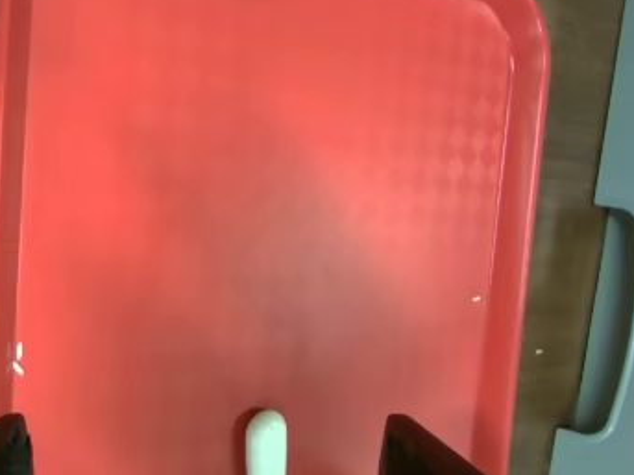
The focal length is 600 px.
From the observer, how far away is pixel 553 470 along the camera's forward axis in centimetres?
43.6

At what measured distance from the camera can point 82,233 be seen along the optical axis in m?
0.23

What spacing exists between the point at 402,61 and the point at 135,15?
145 mm

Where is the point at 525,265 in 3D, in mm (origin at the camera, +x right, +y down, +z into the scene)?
(120, 16, 377)

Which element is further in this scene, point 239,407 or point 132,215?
point 239,407

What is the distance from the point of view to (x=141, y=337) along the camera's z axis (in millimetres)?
247

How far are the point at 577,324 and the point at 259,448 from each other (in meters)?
0.26

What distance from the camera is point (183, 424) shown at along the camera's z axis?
263 millimetres

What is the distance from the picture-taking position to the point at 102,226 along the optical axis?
23.3cm

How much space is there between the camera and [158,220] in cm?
24.7

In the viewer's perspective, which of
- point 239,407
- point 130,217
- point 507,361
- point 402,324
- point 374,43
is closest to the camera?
point 130,217

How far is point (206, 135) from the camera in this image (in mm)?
257

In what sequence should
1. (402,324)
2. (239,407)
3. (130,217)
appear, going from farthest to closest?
(402,324) > (239,407) > (130,217)

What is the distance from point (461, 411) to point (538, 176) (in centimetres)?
14.5

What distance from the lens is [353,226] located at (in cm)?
31.1

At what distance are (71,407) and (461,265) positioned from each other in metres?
0.23

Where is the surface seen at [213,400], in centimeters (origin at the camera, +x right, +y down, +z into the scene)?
(-4.8, 7.4, 27.1)

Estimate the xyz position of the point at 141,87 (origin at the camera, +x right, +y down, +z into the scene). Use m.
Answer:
(-0.072, -0.062, 0.237)

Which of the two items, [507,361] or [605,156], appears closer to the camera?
[507,361]

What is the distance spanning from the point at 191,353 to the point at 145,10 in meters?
0.15

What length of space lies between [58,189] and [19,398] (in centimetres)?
8.3

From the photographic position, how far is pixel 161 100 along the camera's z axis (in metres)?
0.24

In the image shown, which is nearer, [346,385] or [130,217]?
[130,217]
